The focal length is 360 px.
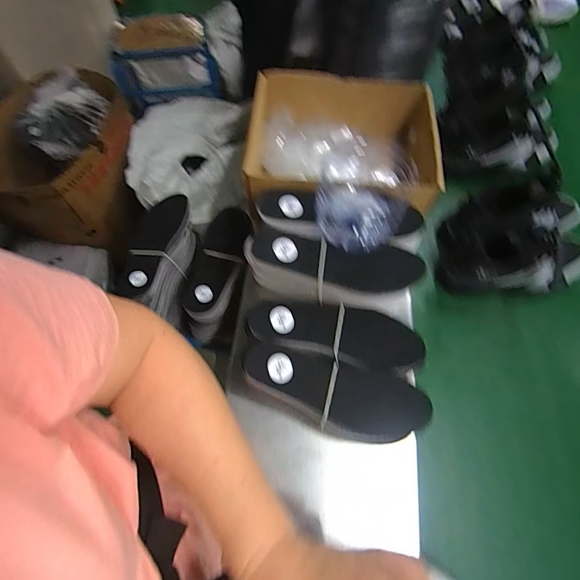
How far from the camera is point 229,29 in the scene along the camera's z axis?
148.2cm

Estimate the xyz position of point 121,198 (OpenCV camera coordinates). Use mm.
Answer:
(-473, -258, 1000)

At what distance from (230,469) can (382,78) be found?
59.0 cm

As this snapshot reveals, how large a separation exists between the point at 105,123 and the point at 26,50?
0.811 metres

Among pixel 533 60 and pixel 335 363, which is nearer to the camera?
pixel 335 363

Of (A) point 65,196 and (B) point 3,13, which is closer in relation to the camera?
(A) point 65,196

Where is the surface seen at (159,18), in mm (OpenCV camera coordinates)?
(-419, -871, 1147)

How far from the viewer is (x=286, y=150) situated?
56.7 centimetres

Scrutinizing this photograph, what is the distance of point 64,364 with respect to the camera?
0.167m

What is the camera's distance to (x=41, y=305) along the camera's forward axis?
0.173 metres

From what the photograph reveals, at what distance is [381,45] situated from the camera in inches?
21.69

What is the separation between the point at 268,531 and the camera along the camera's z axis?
0.226m

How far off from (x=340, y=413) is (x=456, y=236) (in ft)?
1.109

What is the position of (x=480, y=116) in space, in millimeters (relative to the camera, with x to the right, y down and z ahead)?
(317, -288, 594)

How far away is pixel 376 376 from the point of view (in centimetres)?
41.2

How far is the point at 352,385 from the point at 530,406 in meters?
0.254

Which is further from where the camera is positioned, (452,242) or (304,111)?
(304,111)

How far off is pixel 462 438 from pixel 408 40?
22.79 inches

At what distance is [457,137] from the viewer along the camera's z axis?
1.994 feet

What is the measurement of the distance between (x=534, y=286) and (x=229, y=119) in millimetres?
977

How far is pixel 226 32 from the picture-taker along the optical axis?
148.9cm

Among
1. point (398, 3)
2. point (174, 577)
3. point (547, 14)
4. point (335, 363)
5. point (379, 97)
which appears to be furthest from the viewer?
point (547, 14)

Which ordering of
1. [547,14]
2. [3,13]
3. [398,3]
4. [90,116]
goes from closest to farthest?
1. [398,3]
2. [547,14]
3. [90,116]
4. [3,13]
